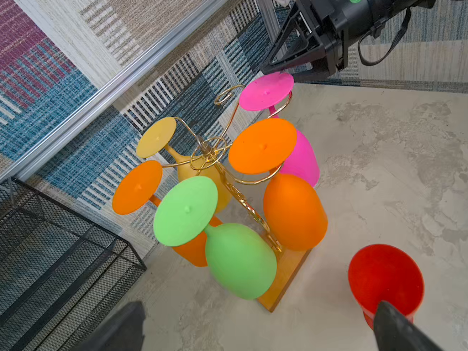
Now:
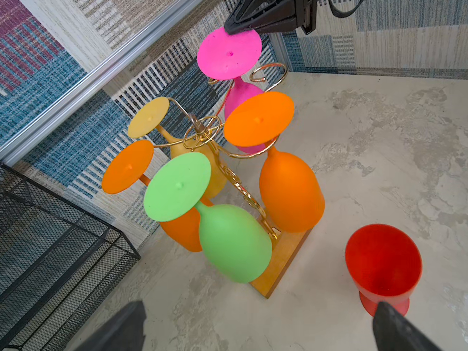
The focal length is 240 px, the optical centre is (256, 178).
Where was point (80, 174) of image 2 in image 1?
[89, 186]
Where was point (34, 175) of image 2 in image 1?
[45, 188]
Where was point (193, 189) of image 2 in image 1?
[200, 214]
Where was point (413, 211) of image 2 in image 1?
[416, 227]
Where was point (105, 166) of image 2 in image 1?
[113, 178]
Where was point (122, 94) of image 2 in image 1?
[130, 108]
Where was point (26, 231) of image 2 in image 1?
[36, 243]
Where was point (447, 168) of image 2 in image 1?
[451, 183]
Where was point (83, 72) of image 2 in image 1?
[94, 89]
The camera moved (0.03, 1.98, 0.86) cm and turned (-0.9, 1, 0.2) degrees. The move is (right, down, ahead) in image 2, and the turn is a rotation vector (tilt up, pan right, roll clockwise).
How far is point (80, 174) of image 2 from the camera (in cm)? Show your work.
In image 1: (89, 186)
Lens distortion: small
With the camera's turn undone = (89, 186) rotated by (0.9, -1, -0.2) degrees = (83, 183)
Shift in y = 183 - 174 = 9 px, too small to triangulate
Depth by eye ~ 58.7 cm
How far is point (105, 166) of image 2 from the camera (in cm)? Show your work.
In image 1: (113, 178)
Lens distortion: small
With the camera's turn undone = (113, 178) rotated by (0.9, -1, -0.2) degrees = (107, 175)
Shift in y = 175 - 166 = 9 px, too small to triangulate
Depth by eye ~ 62.1 cm
